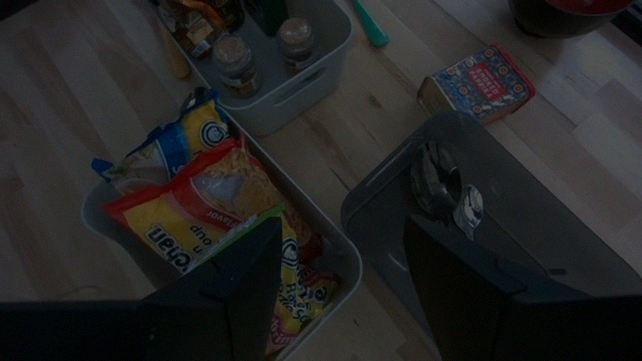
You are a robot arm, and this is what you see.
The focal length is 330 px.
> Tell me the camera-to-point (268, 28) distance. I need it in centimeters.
36.0cm
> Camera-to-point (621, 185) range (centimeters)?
32.0cm
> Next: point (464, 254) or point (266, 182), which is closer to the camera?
point (464, 254)
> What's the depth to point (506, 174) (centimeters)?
27.0cm
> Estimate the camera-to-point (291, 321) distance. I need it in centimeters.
22.7cm
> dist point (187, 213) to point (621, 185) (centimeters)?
40.4cm
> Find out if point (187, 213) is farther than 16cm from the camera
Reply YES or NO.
YES
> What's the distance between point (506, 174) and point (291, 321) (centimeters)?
20.7cm
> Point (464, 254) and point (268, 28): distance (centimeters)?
35.0cm
